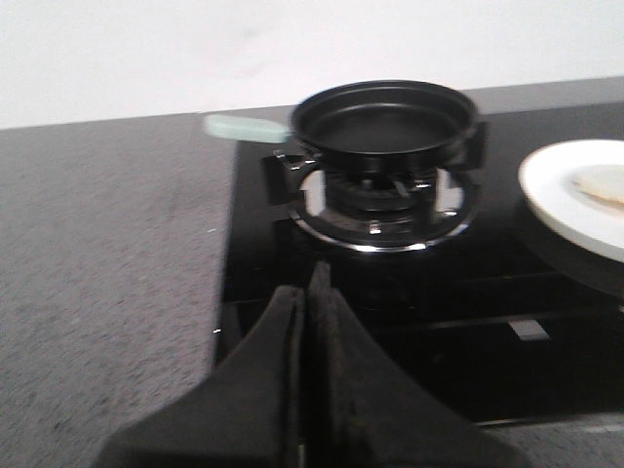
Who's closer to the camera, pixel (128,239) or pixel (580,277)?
pixel (580,277)
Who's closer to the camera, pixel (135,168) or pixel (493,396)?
pixel (493,396)
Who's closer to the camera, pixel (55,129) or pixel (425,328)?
pixel (425,328)
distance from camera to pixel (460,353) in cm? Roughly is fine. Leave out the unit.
31
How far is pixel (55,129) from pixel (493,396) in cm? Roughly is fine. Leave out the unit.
65
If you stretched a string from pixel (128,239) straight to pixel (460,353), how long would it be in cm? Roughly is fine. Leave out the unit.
31
